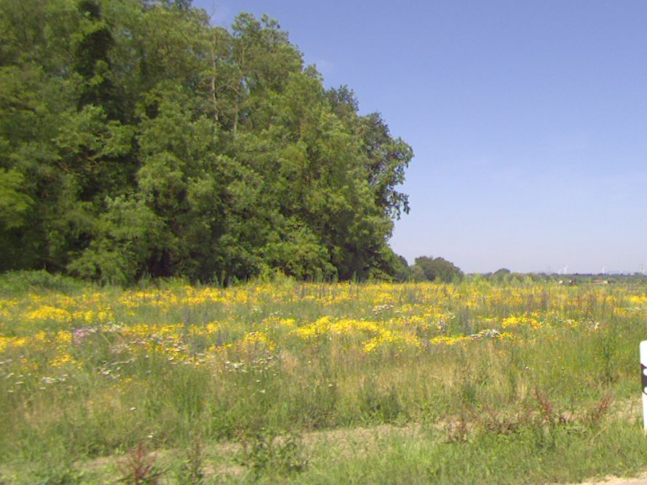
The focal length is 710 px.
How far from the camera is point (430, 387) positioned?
11.0 meters

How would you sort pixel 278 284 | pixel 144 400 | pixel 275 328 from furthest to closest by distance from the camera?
pixel 278 284
pixel 275 328
pixel 144 400

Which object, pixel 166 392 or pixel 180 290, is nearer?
pixel 166 392

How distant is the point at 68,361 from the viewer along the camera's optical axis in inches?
493

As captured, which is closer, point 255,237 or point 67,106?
point 67,106

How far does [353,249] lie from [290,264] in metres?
9.62

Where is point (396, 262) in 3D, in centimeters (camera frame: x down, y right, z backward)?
(186, 706, -6828)

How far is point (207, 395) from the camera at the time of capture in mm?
9663

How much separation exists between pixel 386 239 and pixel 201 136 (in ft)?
86.5

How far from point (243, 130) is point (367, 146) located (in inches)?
908

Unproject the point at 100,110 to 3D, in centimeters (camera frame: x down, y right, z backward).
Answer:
(-764, -1320, -4592)

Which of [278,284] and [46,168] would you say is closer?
[278,284]

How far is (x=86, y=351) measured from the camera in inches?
531

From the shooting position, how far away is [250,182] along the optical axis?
165 feet

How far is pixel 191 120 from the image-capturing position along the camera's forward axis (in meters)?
54.5

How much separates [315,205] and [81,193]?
15.1 m

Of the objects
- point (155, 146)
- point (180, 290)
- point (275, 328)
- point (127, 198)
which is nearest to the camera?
point (275, 328)

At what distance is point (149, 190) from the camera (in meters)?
45.8

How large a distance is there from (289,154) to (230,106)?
7.38m

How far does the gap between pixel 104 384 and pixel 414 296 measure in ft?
68.1

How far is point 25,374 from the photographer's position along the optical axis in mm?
9701

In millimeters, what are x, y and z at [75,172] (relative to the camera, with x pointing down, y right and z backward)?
(-3915, -14473, -45364)

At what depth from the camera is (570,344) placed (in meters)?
13.1
